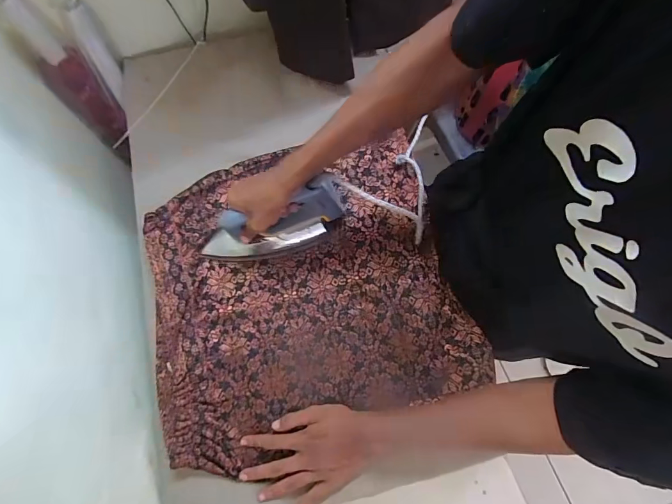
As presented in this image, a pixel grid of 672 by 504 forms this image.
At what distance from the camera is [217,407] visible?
0.522 m

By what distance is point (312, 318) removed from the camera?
1.822ft

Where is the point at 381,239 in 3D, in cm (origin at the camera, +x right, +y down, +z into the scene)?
(7.3, -2.0, 57.3)

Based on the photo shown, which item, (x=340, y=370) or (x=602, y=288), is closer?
(x=602, y=288)

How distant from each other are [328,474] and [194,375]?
0.761ft

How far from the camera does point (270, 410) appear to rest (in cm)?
52.4

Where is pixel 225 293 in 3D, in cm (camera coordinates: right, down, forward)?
(-17.5, 6.6, 57.2)

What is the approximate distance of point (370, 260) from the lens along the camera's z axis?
56.8cm

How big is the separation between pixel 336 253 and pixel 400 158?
0.188 metres

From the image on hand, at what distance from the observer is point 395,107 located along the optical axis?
0.370 m

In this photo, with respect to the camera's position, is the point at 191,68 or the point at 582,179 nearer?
the point at 582,179

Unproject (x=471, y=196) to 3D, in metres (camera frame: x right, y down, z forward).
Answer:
(0.174, -0.072, 0.465)

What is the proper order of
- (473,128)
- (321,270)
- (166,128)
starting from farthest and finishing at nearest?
(473,128) → (166,128) → (321,270)

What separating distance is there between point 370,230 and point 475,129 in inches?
24.86

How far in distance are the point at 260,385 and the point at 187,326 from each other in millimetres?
143

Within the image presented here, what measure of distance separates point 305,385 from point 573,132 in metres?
0.449

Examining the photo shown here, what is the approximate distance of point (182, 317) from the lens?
0.544m

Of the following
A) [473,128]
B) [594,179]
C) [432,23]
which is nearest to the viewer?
[594,179]

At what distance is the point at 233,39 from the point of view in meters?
0.695

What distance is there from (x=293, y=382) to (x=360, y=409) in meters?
0.104

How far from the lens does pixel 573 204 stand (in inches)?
10.63

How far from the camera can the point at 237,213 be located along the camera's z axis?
0.496m

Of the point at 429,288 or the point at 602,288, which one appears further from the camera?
the point at 429,288
